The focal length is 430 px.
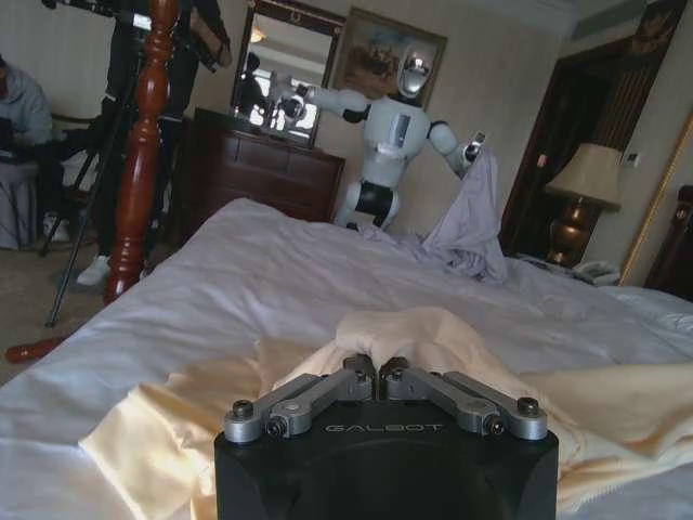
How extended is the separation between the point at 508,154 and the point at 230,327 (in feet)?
11.928

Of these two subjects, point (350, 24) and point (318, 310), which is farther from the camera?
point (350, 24)

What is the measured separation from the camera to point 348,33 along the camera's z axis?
130.34 inches

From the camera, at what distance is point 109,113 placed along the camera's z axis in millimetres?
1941

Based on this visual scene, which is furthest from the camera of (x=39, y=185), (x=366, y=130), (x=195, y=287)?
(x=39, y=185)

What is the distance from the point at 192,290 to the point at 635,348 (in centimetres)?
99.4

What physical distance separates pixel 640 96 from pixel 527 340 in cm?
239.7

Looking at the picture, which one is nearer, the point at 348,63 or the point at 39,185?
the point at 39,185

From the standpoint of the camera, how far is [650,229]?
2.289m

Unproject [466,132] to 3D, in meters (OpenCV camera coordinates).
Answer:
(1.015, -1.155, 3.686)

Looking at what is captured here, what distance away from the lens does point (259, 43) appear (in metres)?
3.219

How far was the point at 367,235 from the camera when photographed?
5.471ft

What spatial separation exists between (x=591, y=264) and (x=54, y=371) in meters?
2.524

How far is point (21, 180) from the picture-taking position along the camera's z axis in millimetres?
2207

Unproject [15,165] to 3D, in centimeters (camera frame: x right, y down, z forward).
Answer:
(-171.5, -52.1, 218.0)

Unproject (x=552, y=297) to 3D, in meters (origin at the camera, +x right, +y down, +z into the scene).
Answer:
(0.656, 0.100, 1.369)

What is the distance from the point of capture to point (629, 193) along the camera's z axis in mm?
2484

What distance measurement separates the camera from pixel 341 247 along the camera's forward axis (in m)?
1.407

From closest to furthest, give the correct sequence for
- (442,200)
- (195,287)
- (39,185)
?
(195,287) → (39,185) → (442,200)

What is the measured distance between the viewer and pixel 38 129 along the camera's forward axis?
8.146ft

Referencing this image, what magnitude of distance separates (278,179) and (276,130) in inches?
21.09

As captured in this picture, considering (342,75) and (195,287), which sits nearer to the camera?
(195,287)

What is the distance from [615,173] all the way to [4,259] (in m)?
3.275
